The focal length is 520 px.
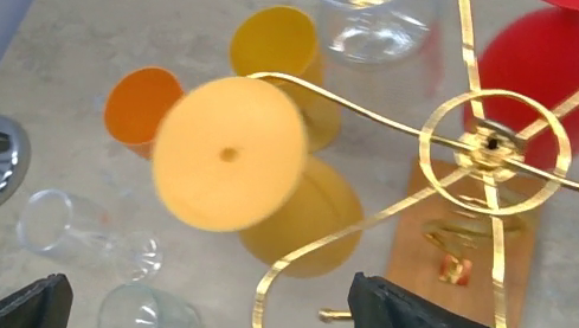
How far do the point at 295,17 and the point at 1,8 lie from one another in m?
0.567

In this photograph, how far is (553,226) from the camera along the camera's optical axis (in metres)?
0.521

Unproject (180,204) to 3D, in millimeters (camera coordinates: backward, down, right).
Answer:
(-234, 19, -51)

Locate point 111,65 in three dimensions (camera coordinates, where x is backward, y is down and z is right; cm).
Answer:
(-71.0, -14.0, -25.4)

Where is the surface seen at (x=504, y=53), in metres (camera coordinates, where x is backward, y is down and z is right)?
(-0.289, -0.058, 0.112)

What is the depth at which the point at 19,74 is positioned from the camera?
2.445ft

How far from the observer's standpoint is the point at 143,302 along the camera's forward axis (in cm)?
46.7

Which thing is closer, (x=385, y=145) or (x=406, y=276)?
(x=406, y=276)

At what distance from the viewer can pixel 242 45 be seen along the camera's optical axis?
48.3 centimetres

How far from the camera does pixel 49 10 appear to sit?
0.780 meters

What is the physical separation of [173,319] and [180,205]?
0.958 feet

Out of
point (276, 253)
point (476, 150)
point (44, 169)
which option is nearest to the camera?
point (476, 150)

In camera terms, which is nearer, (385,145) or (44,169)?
(385,145)

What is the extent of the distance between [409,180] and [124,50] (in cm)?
43.0

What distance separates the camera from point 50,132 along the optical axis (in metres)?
0.693

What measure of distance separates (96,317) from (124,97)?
0.270 meters

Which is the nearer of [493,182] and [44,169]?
[493,182]

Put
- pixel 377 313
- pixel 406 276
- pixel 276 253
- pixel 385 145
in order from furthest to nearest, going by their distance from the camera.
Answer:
pixel 385 145, pixel 406 276, pixel 276 253, pixel 377 313

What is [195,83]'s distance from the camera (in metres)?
0.669

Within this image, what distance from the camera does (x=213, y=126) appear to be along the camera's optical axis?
244 mm

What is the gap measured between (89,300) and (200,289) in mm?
144

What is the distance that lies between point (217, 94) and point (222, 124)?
16 mm

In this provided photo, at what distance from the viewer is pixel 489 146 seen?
228 millimetres
